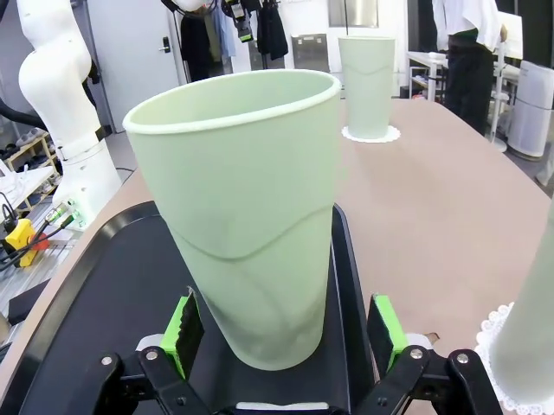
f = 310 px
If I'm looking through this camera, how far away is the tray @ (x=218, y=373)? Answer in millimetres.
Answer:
181mm
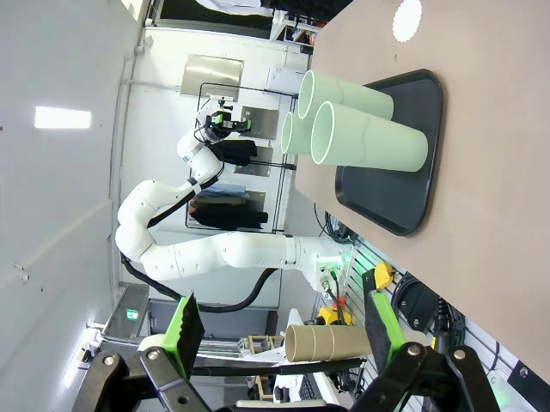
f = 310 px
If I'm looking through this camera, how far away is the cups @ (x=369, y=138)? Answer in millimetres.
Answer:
390mm
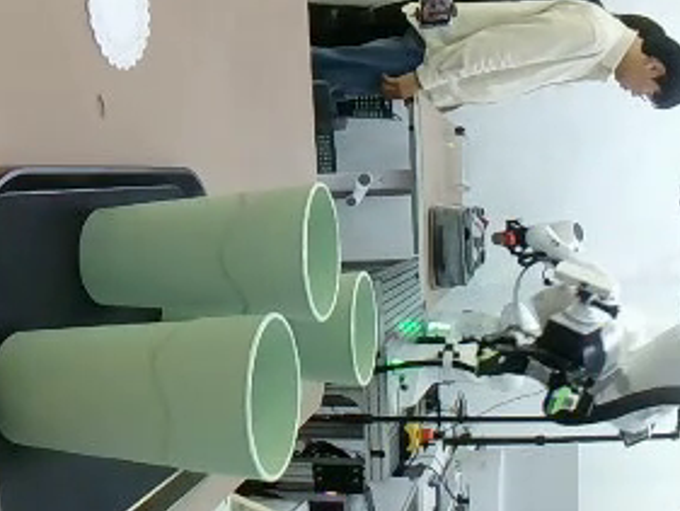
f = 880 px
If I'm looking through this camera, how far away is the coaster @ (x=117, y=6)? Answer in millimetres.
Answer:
637mm
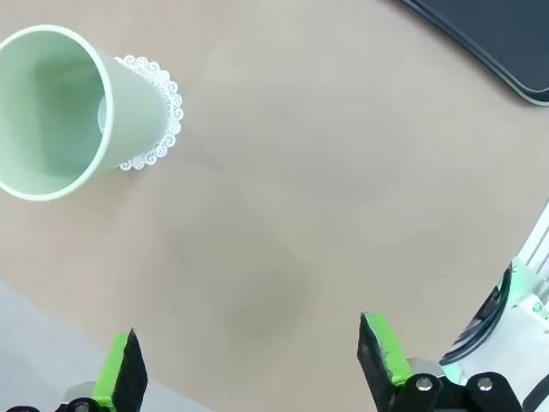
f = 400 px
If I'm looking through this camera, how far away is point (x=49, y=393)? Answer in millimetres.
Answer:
1021mm
